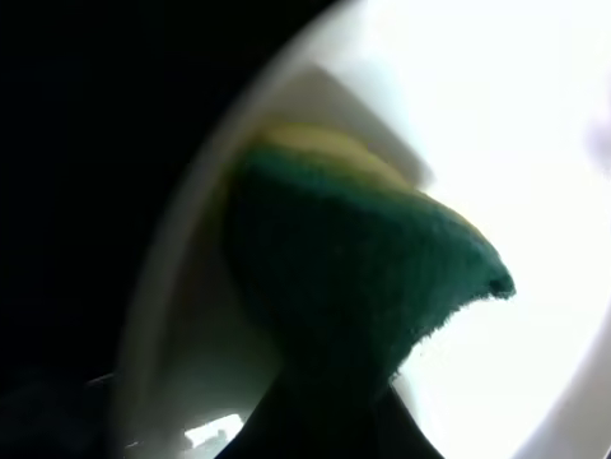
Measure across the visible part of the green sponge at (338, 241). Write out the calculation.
Physical size ≈ 5.2 cm
Opposite edges: (261, 138), (415, 343)
Size in the image = √((415 - 261)² + (343 - 138)²) = 256 px
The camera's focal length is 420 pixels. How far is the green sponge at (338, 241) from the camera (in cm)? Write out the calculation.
Depth = focal length · physical size / size in the image = 420 · 5.2 / 256 = 8.5 cm
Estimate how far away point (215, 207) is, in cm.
8.8
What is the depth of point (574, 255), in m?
0.149
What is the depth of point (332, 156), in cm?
9.0
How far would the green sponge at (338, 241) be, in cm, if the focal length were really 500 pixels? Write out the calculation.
Depth = focal length · physical size / size in the image = 500 · 5.2 / 256 = 10.2 cm
